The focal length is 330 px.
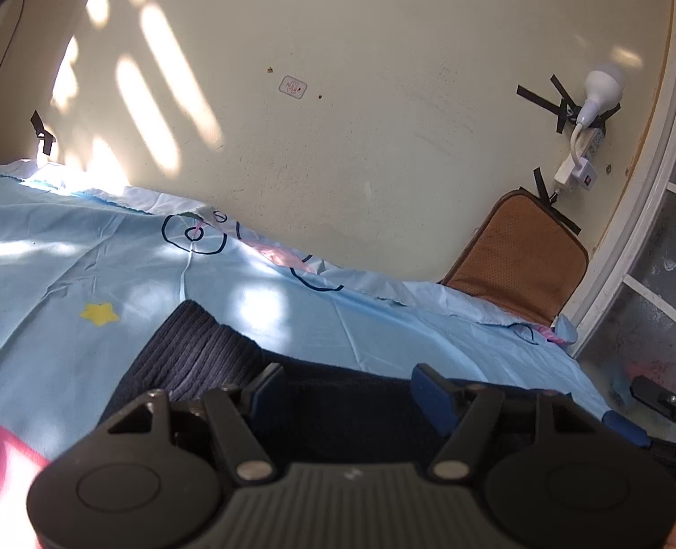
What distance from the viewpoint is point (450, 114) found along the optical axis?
445 mm

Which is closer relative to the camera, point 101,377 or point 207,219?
point 101,377

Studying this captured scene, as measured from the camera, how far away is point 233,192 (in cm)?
44.2

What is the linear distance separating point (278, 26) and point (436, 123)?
0.268 m

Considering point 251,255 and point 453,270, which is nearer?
point 251,255

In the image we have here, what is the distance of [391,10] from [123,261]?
1.511 ft

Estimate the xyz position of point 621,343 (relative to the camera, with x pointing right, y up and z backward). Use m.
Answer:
(0.662, -0.151, -0.561)

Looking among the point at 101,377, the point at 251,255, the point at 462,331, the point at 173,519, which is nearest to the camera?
the point at 173,519

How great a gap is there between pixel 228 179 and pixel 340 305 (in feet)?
0.771

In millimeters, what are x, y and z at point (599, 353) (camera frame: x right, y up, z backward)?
(633, -181, -611)

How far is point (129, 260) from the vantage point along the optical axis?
25.8 cm

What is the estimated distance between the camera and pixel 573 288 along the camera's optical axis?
64.9cm

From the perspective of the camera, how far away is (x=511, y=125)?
1.529ft

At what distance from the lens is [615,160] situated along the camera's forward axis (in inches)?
21.09

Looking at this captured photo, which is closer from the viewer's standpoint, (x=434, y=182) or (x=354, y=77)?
(x=354, y=77)

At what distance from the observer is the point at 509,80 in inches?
16.97

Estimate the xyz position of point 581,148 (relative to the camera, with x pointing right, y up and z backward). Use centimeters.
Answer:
(43.9, 23.9, -46.1)

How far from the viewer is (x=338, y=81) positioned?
0.401 meters

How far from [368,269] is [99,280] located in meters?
0.397

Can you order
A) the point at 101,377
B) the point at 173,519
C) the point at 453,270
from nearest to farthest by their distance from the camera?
the point at 173,519
the point at 101,377
the point at 453,270

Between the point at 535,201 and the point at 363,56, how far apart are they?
38.0cm

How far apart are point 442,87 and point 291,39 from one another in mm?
227

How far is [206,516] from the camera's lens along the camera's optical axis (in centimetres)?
4.3
